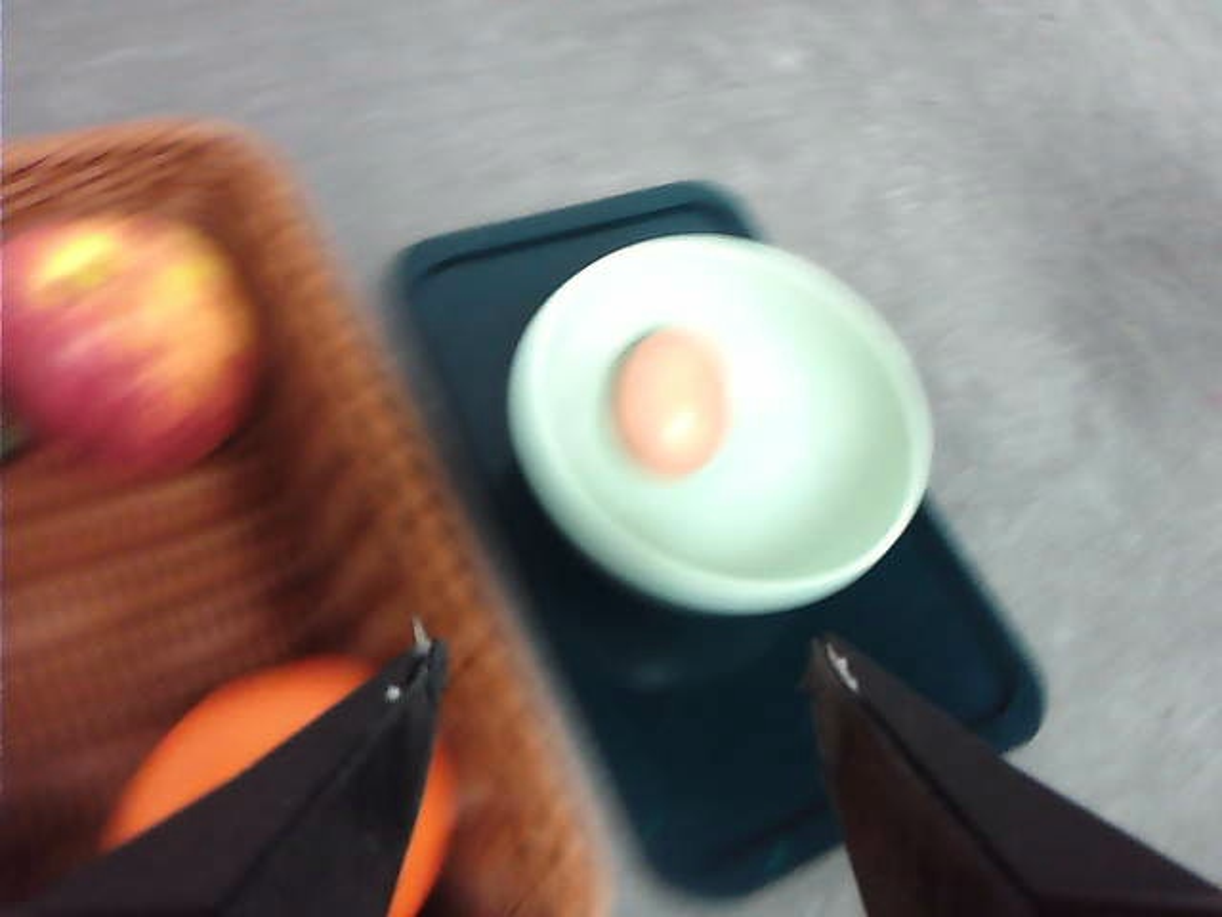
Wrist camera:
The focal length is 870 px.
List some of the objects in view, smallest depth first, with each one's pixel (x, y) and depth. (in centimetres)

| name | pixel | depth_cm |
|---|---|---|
| orange round fruit | [247, 717] | 21.1 |
| red apple | [128, 342] | 23.7 |
| brown wooden tray | [333, 520] | 27.5 |
| dark green tray | [701, 728] | 29.7 |
| light green bowl | [823, 461] | 33.0 |
| brown egg | [669, 392] | 33.2 |

